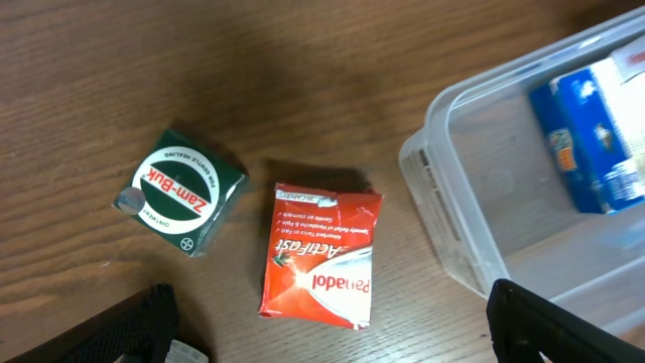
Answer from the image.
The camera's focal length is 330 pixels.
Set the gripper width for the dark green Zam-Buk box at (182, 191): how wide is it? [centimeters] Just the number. 6.3
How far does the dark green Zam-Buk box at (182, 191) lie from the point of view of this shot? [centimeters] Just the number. 20.8
